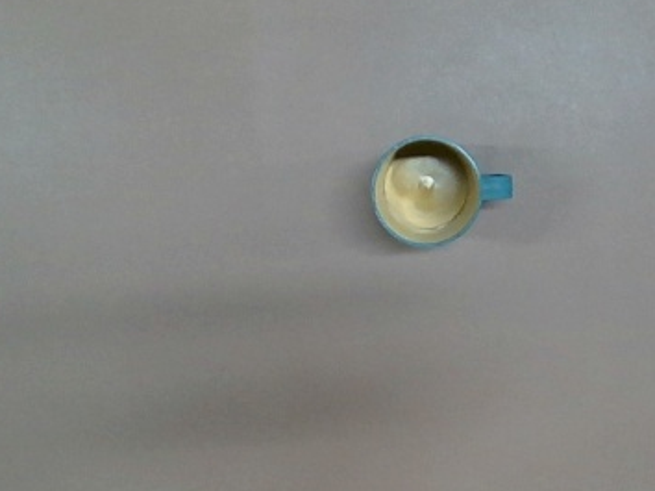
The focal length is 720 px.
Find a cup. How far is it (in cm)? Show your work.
Location: (430, 189)
Endpoints: (400, 143), (467, 228)
Span in the image = √((467 − 400)² + (228 − 143)²) = 108 px
Real span ≈ 9.1 cm
Distance = focal length × real span ÷ span in the image = 720 × 9.1 ÷ 108 = 60.7 cm
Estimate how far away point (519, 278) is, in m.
0.63
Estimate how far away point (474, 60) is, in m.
0.59
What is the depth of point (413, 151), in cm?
59.7
